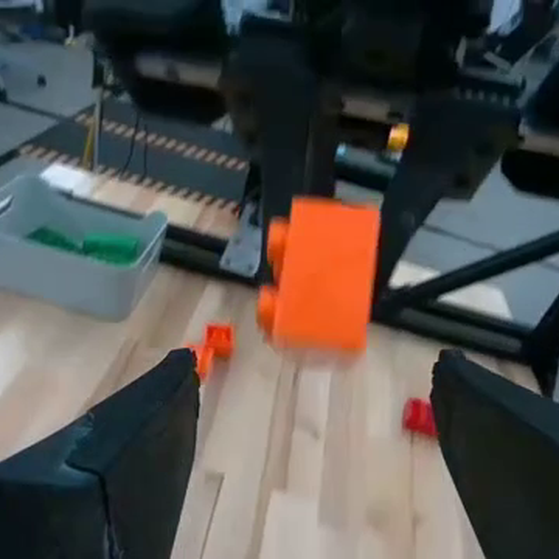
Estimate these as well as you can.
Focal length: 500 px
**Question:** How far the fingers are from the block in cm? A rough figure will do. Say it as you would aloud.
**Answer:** two centimetres

